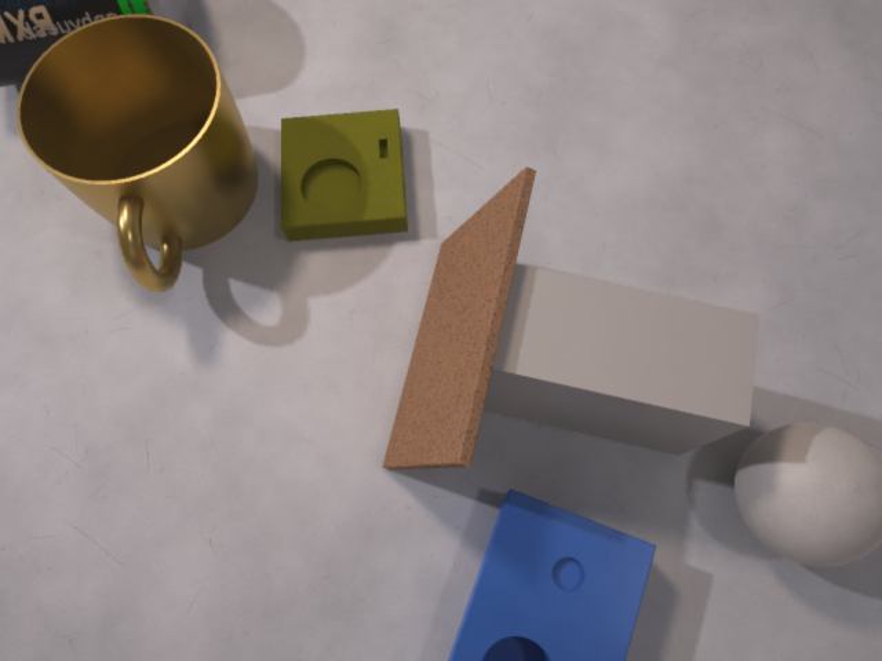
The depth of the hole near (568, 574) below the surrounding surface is 0.3 cm.
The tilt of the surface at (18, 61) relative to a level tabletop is 89°.
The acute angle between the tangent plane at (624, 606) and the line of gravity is 90°.
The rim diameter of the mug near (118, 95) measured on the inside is 8.5 cm.
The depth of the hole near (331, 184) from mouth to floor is 0.6 cm.
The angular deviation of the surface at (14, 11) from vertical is 38°.
